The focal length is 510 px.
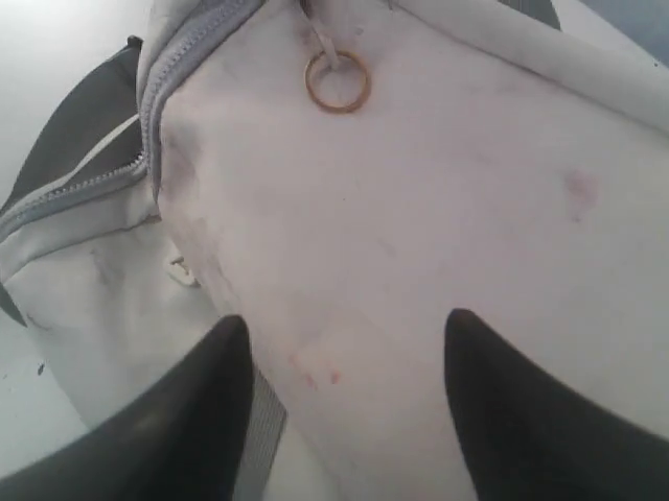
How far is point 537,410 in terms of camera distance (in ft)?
0.249

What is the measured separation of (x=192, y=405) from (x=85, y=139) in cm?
27.6

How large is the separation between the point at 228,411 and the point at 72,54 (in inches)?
14.98

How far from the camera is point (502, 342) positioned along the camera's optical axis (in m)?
0.099

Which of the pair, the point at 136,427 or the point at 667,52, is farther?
the point at 667,52

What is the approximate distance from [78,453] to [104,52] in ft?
1.271

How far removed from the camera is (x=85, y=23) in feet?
1.328

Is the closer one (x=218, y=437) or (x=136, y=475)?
(x=136, y=475)

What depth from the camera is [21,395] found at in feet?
0.964

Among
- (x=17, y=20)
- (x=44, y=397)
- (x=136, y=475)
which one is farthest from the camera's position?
(x=17, y=20)

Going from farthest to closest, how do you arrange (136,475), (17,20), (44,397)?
(17,20) → (44,397) → (136,475)

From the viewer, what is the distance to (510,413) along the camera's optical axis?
0.079 m

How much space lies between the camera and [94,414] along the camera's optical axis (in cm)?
27.1

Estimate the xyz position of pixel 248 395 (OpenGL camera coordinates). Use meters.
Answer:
(-0.019, -0.038, -0.117)

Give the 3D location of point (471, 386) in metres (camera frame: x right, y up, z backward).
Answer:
(0.026, -0.030, -0.099)

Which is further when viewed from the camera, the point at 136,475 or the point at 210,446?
the point at 210,446

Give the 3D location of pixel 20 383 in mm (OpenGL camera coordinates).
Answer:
(-178, -89, -296)

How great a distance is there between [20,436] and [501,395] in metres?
0.295

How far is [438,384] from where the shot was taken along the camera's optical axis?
0.207 meters

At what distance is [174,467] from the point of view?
0.071 meters

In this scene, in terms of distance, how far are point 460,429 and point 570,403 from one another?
34mm

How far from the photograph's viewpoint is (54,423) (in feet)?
0.940
